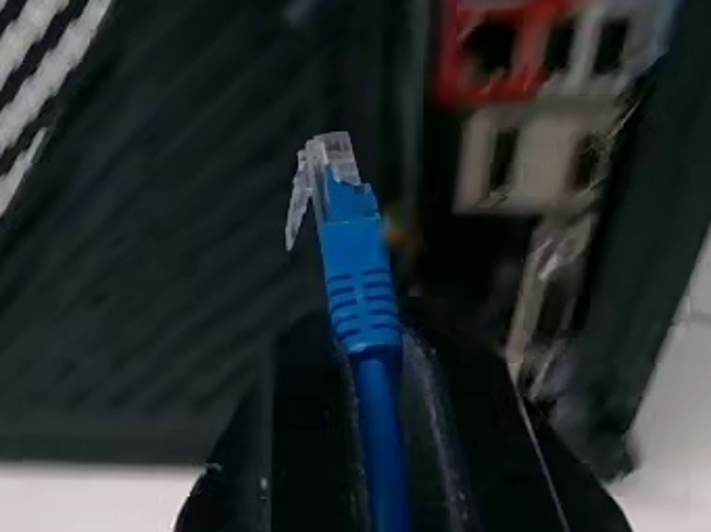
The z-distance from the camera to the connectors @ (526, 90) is 6 inches.
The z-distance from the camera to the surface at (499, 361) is 3 inches.
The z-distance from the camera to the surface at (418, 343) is 3 inches.
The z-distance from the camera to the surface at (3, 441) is 8 inches.
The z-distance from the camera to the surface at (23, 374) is 8 inches.
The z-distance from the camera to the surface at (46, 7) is 5 inches.
